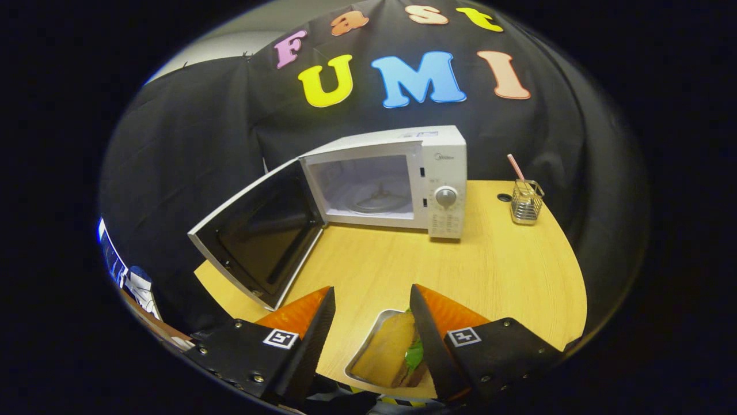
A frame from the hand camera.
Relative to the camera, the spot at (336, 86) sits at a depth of 643 mm.
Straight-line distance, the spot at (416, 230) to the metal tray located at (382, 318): 263 mm.
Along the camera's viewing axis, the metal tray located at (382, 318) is 262 mm out.
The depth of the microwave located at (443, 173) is 307 mm.
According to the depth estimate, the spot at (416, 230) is 458 mm from the camera.
